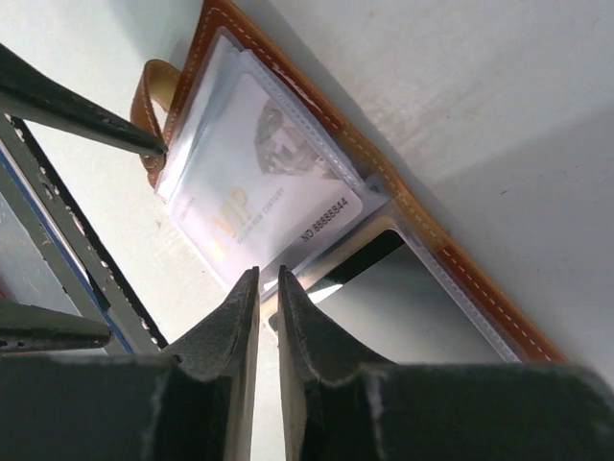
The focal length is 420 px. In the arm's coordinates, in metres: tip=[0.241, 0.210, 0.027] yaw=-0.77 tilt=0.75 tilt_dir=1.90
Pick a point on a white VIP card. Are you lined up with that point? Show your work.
White VIP card: pixel (261, 202)
Where the gripper would land if lowered vertically: (297, 254)
Offset right in the picture ≈ -0.007 m
Offset up in the picture ≈ 0.027 m
Picture right, in the arm's axes = (cos(yaw), sin(yaw)) = (cos(-0.77), sin(-0.77)) = (0.718, -0.696)
Picture up, in the arm's axes = (-sin(yaw), cos(yaw)) = (0.696, 0.718)
Move = offset right × picture right + offset up × picture up = -0.007 × (0.718, -0.696) + 0.027 × (0.696, 0.718) = (0.014, 0.024) m
Target = tip + move = (0.241, 0.210) + (0.014, 0.024) = (0.255, 0.234) m
Length of the move = √(0.014² + 0.024²) = 0.028 m
Lined up (within 0.02 m)? 0.028 ≥ 0.02, so no
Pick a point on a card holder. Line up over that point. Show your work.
Card holder: pixel (168, 85)
Where the gripper would land if lowered vertically: (297, 254)
Offset right in the picture ≈ -0.052 m
Offset up in the picture ≈ 0.058 m
Picture right, in the arm's axes = (cos(yaw), sin(yaw)) = (cos(-0.77), sin(-0.77)) = (0.718, -0.696)
Picture up, in the arm's axes = (-sin(yaw), cos(yaw)) = (0.696, 0.718)
Move = offset right × picture right + offset up × picture up = -0.052 × (0.718, -0.696) + 0.058 × (0.696, 0.718) = (0.003, 0.078) m
Target = tip + move = (0.241, 0.210) + (0.003, 0.078) = (0.244, 0.288) m
Length of the move = √(0.003² + 0.078²) = 0.078 m
Lined up to begin with (within 0.02 m)? 0.078 ≥ 0.02, so no
